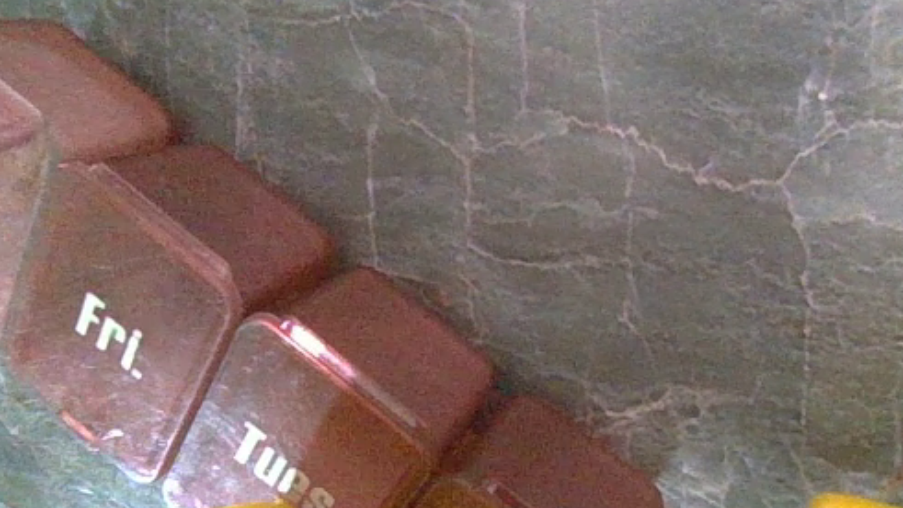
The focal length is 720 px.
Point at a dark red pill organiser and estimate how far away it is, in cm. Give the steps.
Position in the image: (146, 282)
Edge pixels: (164, 497), (335, 276)
Size in pixels = √((335 - 164)² + (497 - 276)²) = 279 px
Actual size ≈ 3.7 cm
Depth = focal length · actual size / size in pixels = 720 · 3.7 / 279 = 9.5 cm
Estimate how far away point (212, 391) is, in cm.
8.9
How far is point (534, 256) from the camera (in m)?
0.10
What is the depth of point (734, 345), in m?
0.10
